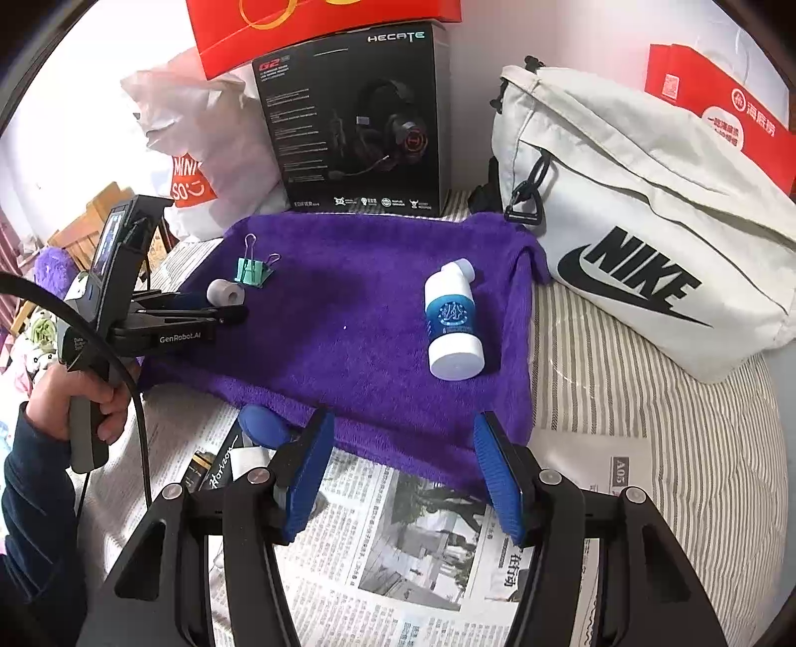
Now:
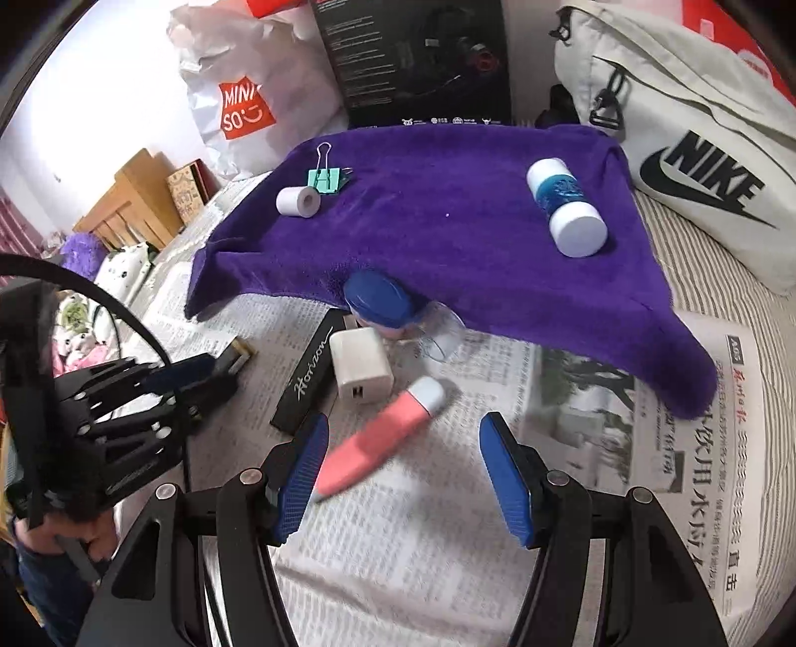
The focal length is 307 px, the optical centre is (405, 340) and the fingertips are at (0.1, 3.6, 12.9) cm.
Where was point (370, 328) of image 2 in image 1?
[260, 448]
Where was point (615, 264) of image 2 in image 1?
[493, 389]
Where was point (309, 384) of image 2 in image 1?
[219, 481]
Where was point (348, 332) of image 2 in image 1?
[243, 450]
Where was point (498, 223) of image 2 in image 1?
[389, 341]
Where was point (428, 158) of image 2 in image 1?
[347, 252]
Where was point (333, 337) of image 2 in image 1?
[233, 453]
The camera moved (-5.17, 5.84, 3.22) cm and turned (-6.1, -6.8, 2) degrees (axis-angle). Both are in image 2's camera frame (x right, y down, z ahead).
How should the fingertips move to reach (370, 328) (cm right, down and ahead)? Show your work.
Match in image 1: (260, 448)
Lens distortion: too large to triangulate
Depth: about 15.0 cm
Right of the camera = (x - centre x) * depth / focal length = (370 - 405) * 15.0 / 307 = -1.7 cm
Down from the camera = (y - centre y) * depth / focal length = (328 - 340) * 15.0 / 307 = -0.6 cm
From the fingertips = (right, down, depth) - fingertips = (-1.7, -0.6, 15.0) - (0.1, 3.6, 12.9) = (-1.8, -4.2, 2.1) cm
Between the fingers? no
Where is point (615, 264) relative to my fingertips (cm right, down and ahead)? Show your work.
Match in image 1: (493, 389)
Lens distortion: too large to triangulate
Depth: about 15.8 cm
Right of the camera: about 13.4 cm
Down from the camera: about -4.9 cm
From the fingertips = (right, down, depth) - fingertips = (13.4, -4.9, 15.8) - (0.1, 3.6, 12.9) = (13.3, -8.5, 2.9) cm
Between the fingers? no
